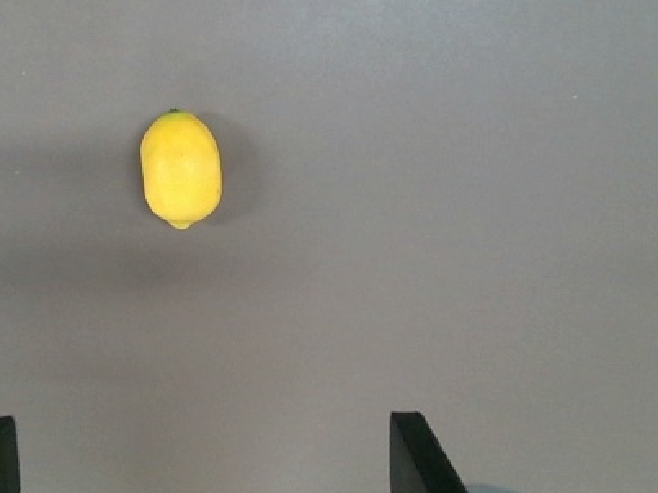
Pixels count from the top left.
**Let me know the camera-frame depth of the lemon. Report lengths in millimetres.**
465

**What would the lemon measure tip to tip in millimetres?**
90

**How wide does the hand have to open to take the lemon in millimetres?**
59

